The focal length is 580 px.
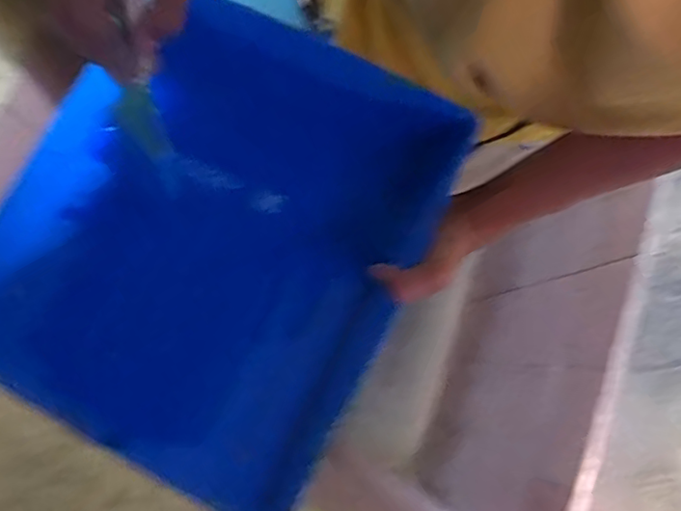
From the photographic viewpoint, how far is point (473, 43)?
36.3 cm

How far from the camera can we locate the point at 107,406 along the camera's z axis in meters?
0.404

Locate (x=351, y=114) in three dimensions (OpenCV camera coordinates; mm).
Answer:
(8, -112, 458)

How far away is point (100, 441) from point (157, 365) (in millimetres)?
62

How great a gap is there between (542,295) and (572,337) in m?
0.161

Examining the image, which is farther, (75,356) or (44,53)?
(44,53)

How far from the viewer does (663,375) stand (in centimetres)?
81.8

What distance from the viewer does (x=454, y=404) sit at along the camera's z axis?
5.482 ft

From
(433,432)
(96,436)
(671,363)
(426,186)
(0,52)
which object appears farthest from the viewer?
(433,432)

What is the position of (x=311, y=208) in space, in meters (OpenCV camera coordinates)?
(-0.024, -0.037, 0.456)

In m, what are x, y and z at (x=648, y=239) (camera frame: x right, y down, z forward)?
(0.490, -0.027, 0.967)

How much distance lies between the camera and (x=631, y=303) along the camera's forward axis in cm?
95.9

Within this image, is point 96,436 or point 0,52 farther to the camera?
point 0,52

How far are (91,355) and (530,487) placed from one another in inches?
37.09

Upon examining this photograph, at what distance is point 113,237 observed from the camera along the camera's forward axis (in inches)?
17.28

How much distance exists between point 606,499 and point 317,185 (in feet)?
2.208

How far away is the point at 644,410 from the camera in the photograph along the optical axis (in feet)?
2.712

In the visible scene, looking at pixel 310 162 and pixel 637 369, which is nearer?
pixel 310 162

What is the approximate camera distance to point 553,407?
1143 mm

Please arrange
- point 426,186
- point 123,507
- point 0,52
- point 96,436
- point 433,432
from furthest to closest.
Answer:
point 433,432
point 0,52
point 123,507
point 426,186
point 96,436

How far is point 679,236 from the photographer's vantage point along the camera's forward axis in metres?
0.902

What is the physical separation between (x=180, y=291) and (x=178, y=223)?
55 millimetres

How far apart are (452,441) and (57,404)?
1388mm
